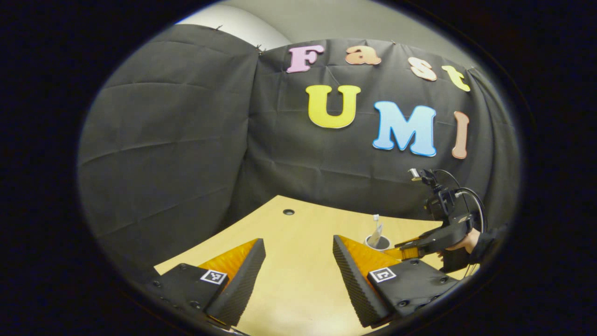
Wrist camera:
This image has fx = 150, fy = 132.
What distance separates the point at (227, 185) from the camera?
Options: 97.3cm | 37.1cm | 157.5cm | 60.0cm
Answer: 97.3cm
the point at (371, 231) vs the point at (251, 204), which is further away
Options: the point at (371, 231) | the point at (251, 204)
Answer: the point at (251, 204)
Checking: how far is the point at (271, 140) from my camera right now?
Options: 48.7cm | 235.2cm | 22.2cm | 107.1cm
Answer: 107.1cm
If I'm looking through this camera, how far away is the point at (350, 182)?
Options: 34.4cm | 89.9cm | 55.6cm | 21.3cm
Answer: 89.9cm
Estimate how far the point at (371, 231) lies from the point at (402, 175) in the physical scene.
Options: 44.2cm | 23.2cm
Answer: 44.2cm
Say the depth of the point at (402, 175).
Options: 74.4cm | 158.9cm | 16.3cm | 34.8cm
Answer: 74.4cm
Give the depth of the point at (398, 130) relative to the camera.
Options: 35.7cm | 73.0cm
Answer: 73.0cm
